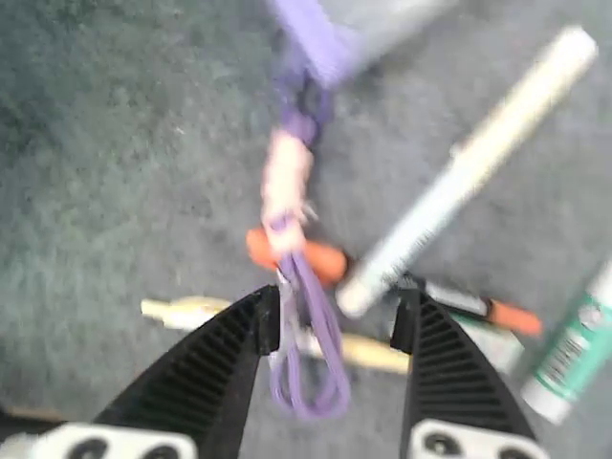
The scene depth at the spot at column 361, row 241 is 19.0 centimeters.
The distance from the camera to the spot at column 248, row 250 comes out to 18.7 centimeters.
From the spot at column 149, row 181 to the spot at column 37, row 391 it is 11.7 centimeters.
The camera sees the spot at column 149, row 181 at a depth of 17.5 centimeters.
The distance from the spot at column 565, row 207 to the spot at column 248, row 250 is 14.2 centimeters.
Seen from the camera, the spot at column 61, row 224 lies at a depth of 17.8 centimeters.
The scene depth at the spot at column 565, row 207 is 19.3 centimeters.
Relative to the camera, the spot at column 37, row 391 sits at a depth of 20.1 centimeters.
